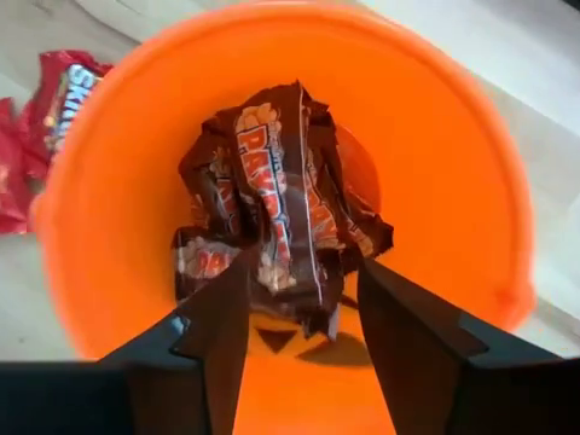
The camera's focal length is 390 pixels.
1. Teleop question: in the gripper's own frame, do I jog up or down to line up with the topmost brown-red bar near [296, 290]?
Down.
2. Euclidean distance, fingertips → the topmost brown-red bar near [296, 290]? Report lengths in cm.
5.0 centimetres.
